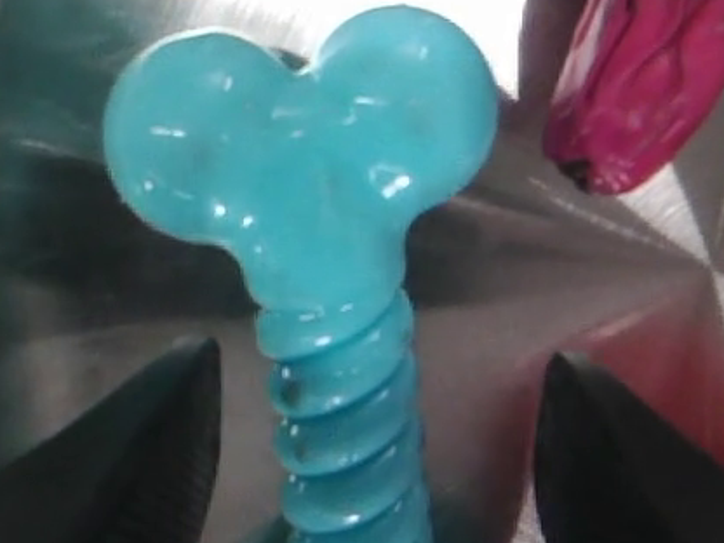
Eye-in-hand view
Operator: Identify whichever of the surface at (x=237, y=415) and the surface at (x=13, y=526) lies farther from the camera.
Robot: The surface at (x=237, y=415)
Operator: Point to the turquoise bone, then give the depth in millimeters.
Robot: (x=315, y=242), 125 mm
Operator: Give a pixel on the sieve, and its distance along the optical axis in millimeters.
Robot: No sieve visible
